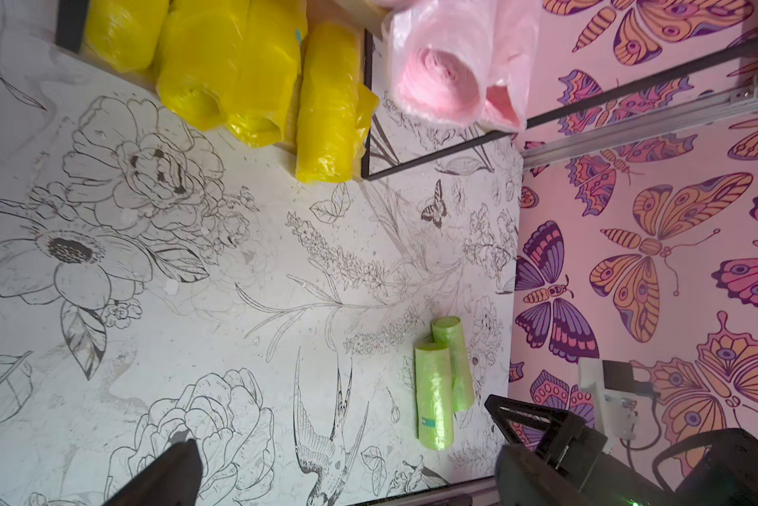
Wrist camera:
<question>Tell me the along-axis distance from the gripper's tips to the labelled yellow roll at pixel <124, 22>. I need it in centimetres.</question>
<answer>About 17.7 centimetres.</answer>
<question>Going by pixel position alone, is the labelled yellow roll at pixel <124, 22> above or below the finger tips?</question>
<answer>Above.</answer>
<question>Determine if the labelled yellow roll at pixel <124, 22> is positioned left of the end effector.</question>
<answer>Yes.</answer>
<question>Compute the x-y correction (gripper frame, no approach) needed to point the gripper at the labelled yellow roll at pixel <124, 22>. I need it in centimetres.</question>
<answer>Left by 13.6 centimetres; up by 13.0 centimetres.</answer>
